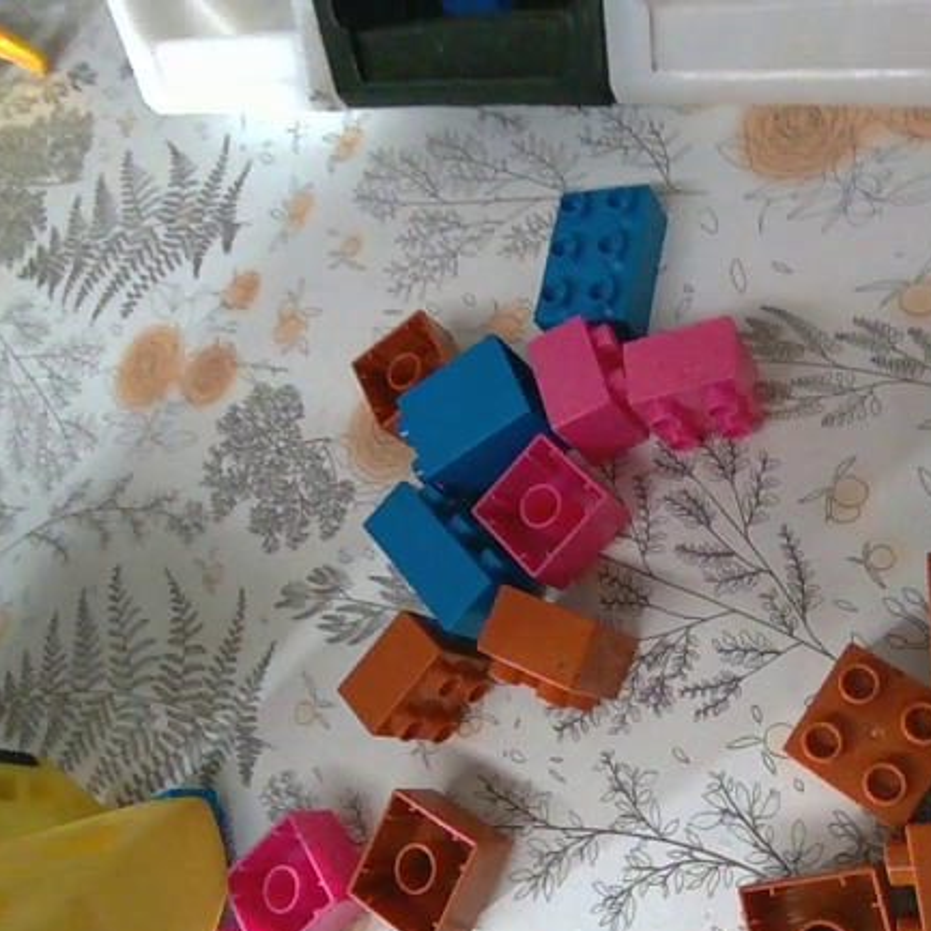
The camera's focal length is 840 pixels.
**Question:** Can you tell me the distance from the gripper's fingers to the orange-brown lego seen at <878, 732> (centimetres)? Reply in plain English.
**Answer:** The gap from the gripper tips to the orange-brown lego seen at <878, 732> is around 12 cm.

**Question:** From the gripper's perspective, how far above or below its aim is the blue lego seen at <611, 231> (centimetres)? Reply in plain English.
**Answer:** The up/down move of the end effector in its own frame that lines it up with the blue lego seen at <611, 231> is 4 cm up.

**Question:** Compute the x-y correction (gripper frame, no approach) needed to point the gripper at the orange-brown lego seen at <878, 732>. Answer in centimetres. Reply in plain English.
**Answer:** Aligning the claw with the orange-brown lego seen at <878, 732> in the gripper's frame takes 7 cm right and 5 cm down.

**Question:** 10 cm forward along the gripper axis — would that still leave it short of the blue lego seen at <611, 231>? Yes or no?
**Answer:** Yes

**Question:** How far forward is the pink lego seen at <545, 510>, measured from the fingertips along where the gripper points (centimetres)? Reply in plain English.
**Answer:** The forward offset of the pink lego seen at <545, 510> from the gripper's fingertips along the tool axis is 16 cm.

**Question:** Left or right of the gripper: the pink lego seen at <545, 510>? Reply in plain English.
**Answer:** Horizontally, the pink lego seen at <545, 510> is offset from the gripper to the left.

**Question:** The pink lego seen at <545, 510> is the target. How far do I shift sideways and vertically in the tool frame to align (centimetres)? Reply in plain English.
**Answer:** The alignment correction needed for the pink lego seen at <545, 510> in the gripper's frame is 1 cm left and 3 cm down.

